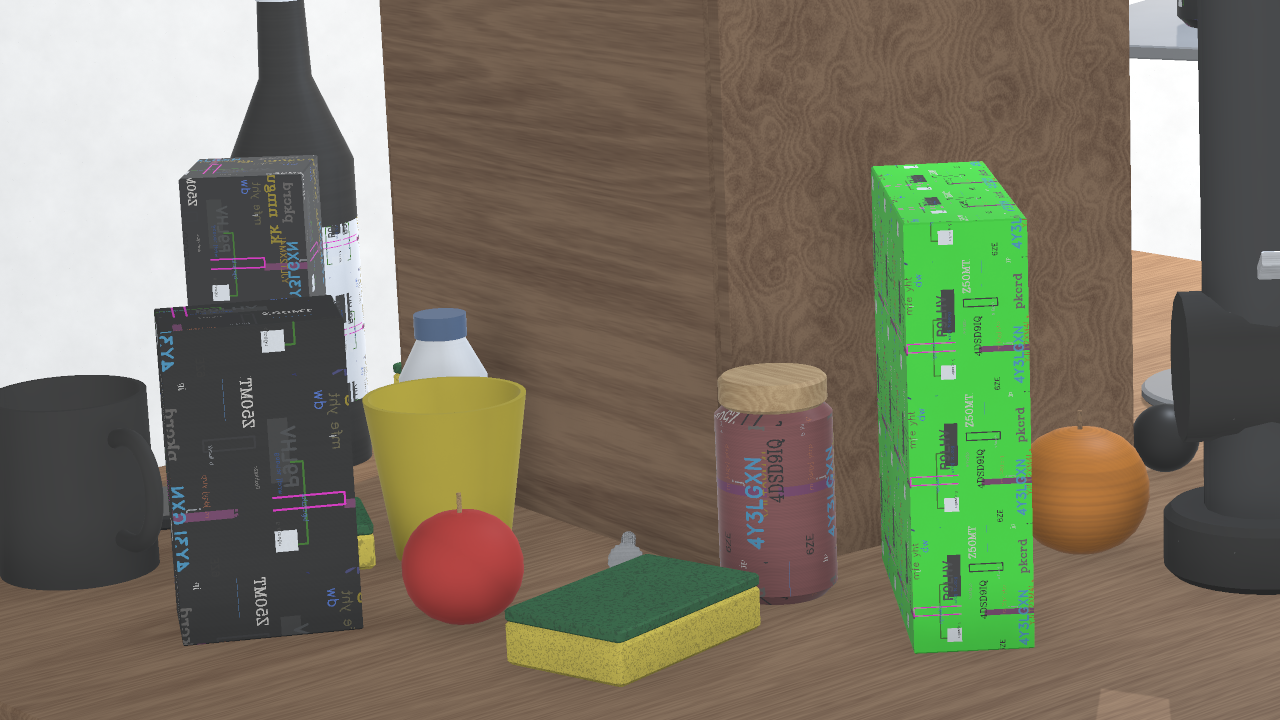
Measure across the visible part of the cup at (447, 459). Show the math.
Physical span ~ 7.8 cm
Edge pixels: (379, 475), (520, 444)
Span in pixels = sqrt((520 - 379)**2 + (475 - 444)**2) = 144 px
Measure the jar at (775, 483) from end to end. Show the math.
Physical span ~ 12.4 cm
Edge pixels: (771, 363), (779, 604)
Span in pixels = sqrt((779 - 771)**2 + (604 - 363)**2) = 241 px
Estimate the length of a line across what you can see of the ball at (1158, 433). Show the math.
Physical span ~ 3.9 cm
Edge pixels: (1143, 411), (1181, 467)
Span in pixels = sqrt((1181 - 1143)**2 + (467 - 411)**2) = 68 px
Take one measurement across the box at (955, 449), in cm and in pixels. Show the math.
Physical span ~ 26.0 cm
Edge pixels: (947, 163), (961, 651)
Span in pixels = sqrt((961 - 947)**2 + (651 - 163)**2) = 488 px
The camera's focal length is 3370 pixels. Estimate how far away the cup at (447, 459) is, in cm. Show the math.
Depth = focal length * physical span / span in pixels = 3370 * 7.8 / 144 = 182.5 cm
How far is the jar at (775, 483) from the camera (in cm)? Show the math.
Depth = focal length * physical span / span in pixels = 3370 * 12.4 / 241 = 173.4 cm
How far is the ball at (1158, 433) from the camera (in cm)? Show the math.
Depth = focal length * physical span / span in pixels = 3370 * 3.9 / 68 = 193.3 cm
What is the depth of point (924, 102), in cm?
180.8
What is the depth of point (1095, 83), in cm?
187.8
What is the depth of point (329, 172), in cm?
201.6
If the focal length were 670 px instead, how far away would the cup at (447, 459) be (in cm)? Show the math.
Depth = focal length * physical span / span in pixels = 670 * 7.8 / 144 = 36.3 cm
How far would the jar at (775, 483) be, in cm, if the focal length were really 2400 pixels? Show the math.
Depth = focal length * physical span / span in pixels = 2400 * 12.4 / 241 = 123.5 cm
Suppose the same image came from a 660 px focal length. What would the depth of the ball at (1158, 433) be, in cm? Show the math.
Depth = focal length * physical span / span in pixels = 660 * 3.9 / 68 = 37.9 cm
